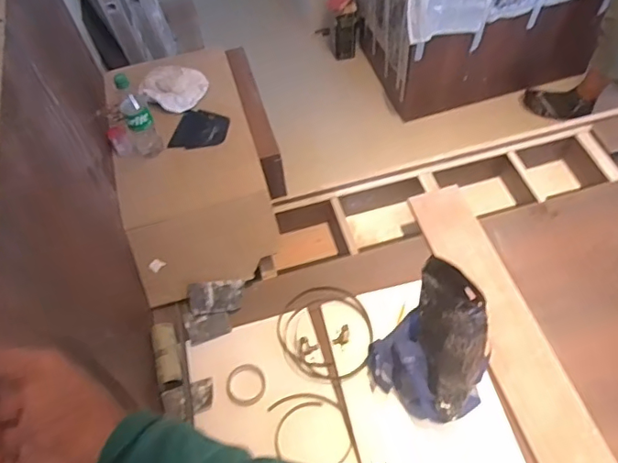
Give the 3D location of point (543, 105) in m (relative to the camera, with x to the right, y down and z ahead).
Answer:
(0.884, -0.474, 1.965)

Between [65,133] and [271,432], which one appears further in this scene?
[271,432]

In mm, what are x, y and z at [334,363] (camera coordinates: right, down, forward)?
(57, 300, 1184)

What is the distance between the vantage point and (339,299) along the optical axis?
1.255 m

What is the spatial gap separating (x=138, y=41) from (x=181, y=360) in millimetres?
1136

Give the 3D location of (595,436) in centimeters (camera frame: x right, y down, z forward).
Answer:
(58.6, 42.0, 106.7)

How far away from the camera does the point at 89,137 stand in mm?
1130

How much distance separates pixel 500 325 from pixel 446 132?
1.054 metres

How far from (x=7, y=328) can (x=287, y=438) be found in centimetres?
68.8

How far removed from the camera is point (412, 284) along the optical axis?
1.289 metres

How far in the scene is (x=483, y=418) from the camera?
1.116 m

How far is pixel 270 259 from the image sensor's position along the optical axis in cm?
136.5

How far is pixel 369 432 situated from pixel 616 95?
1.539 m

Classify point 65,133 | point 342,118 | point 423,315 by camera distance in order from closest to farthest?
point 65,133
point 423,315
point 342,118

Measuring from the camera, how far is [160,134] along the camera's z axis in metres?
1.301

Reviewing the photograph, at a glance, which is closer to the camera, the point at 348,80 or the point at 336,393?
the point at 336,393

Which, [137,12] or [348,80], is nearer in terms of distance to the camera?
[137,12]

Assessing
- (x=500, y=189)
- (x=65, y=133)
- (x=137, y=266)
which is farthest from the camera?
(x=500, y=189)

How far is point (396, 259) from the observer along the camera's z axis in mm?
1367

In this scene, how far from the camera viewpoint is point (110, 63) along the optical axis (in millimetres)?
1819

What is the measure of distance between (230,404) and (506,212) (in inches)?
33.57

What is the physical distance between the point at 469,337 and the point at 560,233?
0.617 m

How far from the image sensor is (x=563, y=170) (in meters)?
1.594
